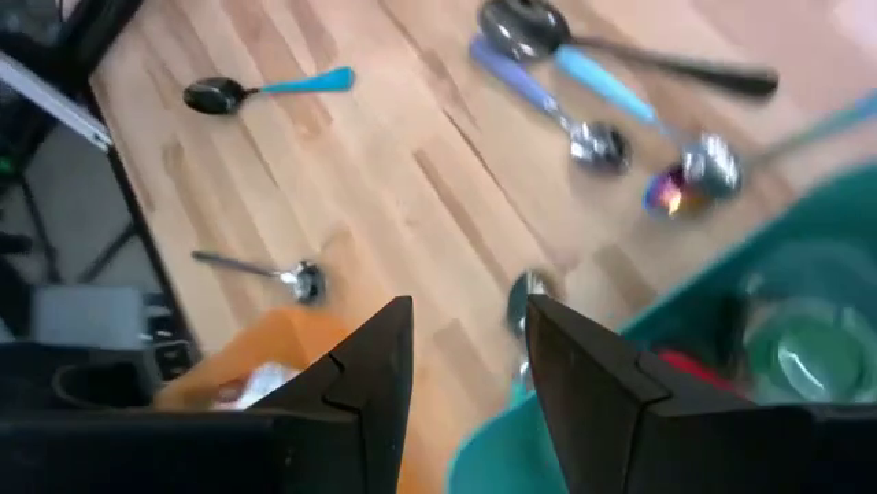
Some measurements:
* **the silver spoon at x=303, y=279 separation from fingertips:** 324 millimetres
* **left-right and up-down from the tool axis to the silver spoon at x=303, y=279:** 132 millimetres to the left; 118 millimetres down
